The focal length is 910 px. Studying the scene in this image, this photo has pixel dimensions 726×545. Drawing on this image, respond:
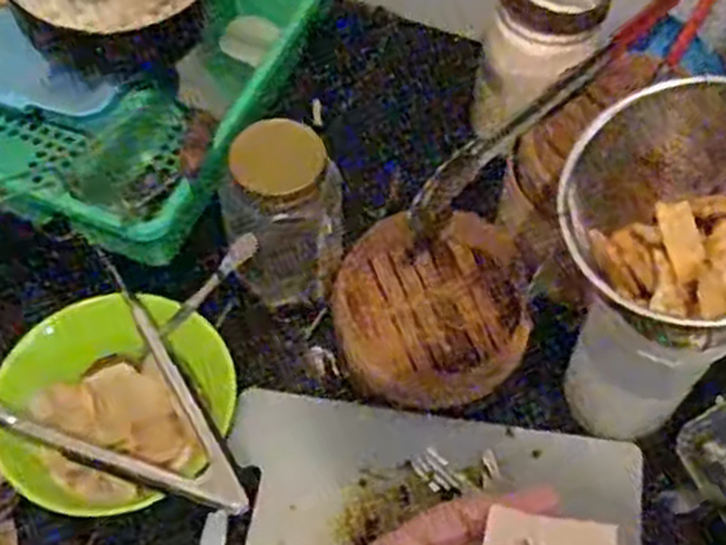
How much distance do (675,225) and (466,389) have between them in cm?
22.1

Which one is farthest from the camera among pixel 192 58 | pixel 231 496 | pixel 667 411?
pixel 192 58

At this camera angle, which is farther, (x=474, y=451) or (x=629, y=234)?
(x=474, y=451)

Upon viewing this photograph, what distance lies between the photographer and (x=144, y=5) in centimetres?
74.0

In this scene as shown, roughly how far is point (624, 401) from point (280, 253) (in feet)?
0.896

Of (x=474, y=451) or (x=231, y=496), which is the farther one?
(x=474, y=451)

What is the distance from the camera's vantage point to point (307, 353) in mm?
677

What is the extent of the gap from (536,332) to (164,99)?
1.218 ft

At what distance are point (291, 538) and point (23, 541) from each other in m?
0.174

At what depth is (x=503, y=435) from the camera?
65.7 centimetres

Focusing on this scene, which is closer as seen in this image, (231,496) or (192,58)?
(231,496)

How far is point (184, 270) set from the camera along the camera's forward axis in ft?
2.217

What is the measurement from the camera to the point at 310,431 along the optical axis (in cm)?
66.3

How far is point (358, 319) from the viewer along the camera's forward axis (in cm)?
68.1

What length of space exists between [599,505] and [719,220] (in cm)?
22.6

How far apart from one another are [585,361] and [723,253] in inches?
7.14

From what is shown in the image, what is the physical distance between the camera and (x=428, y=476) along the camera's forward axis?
2.043ft

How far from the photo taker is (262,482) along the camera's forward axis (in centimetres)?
63.8

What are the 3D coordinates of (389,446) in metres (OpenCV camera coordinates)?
(0.019, 0.126, 0.660)

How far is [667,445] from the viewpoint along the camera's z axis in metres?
0.640

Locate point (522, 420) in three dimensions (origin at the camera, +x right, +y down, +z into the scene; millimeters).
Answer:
(117, 109, 666)

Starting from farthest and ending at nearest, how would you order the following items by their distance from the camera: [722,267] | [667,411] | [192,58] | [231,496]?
[192,58] → [667,411] → [231,496] → [722,267]

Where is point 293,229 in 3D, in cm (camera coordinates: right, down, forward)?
(-5.1, -3.1, 67.6)
